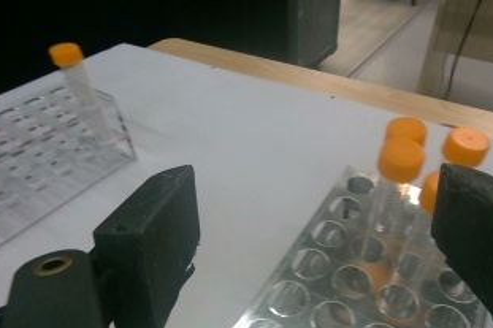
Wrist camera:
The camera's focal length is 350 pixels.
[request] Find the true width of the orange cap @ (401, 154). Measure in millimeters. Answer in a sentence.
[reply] The orange cap @ (401, 154) has a width of 18 mm.
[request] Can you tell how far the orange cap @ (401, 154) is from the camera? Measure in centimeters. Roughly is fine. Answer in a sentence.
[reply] Measured from the camera, the orange cap @ (401, 154) is 16 cm away.
